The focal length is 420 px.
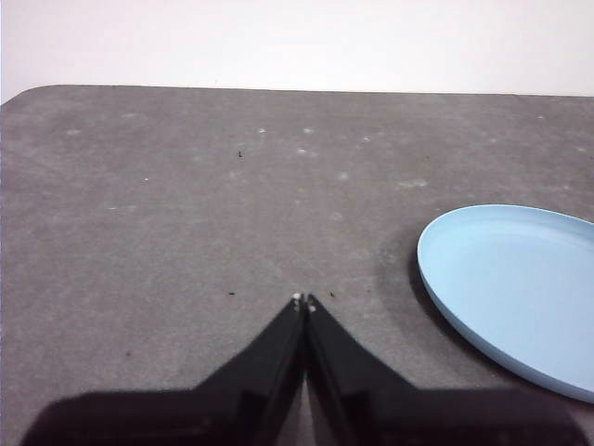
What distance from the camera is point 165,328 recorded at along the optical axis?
0.27m

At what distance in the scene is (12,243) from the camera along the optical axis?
1.094 ft

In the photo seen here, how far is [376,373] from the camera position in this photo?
8.4cm

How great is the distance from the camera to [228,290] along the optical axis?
30.3 cm

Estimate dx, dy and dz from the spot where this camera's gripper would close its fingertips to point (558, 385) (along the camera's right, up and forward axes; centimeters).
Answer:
(13.6, -6.0, 9.4)

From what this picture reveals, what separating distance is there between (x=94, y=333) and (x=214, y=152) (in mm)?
281

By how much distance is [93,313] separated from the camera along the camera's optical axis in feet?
0.91

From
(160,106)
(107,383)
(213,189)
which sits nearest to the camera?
(107,383)

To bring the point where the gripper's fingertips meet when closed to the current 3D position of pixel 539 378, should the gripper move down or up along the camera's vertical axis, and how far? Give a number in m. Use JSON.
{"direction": "down", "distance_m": 0.057}

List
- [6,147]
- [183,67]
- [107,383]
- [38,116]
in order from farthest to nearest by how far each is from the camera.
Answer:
[183,67]
[38,116]
[6,147]
[107,383]

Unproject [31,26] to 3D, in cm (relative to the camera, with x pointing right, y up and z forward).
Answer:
(-41.6, 30.0, 64.1)

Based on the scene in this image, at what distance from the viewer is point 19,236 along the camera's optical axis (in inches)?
13.46

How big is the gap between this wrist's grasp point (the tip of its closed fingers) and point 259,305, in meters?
0.17

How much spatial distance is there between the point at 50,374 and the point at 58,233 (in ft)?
0.48

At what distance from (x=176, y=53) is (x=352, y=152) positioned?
360 mm

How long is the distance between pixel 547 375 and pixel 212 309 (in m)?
0.20

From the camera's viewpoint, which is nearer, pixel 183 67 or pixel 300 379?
pixel 300 379

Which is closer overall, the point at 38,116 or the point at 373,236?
the point at 373,236

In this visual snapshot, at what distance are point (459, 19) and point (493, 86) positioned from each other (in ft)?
0.46

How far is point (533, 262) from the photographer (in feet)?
1.13

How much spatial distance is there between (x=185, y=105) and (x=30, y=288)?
0.41 metres

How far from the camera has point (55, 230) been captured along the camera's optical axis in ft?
1.15

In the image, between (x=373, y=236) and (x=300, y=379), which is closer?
(x=300, y=379)

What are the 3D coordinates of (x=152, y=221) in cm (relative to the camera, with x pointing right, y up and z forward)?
(-13.3, 0.2, 37.0)

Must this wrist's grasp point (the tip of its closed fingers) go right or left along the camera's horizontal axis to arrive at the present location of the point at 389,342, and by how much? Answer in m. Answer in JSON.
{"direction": "right", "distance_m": 0.055}

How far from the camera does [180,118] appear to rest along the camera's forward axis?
589 millimetres

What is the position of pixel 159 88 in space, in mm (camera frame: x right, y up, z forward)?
(-238, 221, 694)
